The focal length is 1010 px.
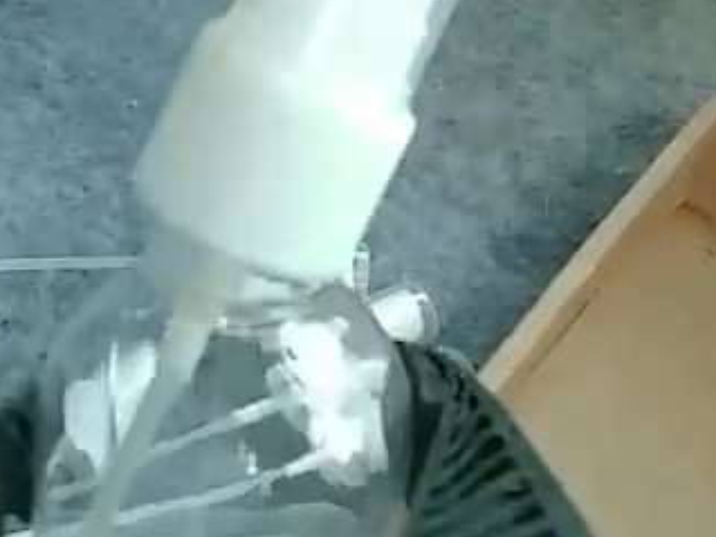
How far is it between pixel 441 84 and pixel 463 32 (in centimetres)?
2.9

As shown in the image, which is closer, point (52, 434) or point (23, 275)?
point (52, 434)

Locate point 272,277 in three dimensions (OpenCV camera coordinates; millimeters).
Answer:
(-9, 1, 105)

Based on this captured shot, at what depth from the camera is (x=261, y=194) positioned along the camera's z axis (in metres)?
0.10

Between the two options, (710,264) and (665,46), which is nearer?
(710,264)

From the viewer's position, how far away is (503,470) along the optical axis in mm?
103

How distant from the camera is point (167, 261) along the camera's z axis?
4.14 inches

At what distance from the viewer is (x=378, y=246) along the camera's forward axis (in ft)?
0.97

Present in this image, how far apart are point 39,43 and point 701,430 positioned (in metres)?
0.23

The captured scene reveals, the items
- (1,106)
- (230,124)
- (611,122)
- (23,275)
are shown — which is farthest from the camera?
(611,122)

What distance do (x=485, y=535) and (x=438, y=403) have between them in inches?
0.76

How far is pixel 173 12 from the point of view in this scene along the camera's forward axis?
33.7cm

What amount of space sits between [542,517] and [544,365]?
0.19 meters

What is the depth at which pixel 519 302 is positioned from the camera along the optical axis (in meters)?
0.29

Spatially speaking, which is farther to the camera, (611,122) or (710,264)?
(611,122)

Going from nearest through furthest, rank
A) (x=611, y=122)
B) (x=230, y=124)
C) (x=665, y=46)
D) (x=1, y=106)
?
(x=230, y=124), (x=1, y=106), (x=611, y=122), (x=665, y=46)

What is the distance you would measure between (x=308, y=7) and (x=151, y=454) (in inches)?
1.94

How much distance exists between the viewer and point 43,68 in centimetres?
31.2

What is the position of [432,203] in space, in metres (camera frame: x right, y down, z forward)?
(0.022, -0.020, 0.308)

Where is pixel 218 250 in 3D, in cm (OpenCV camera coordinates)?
(-1.4, -0.2, 10.2)

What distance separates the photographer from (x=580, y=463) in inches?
10.47

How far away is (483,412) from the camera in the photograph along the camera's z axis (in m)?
0.11
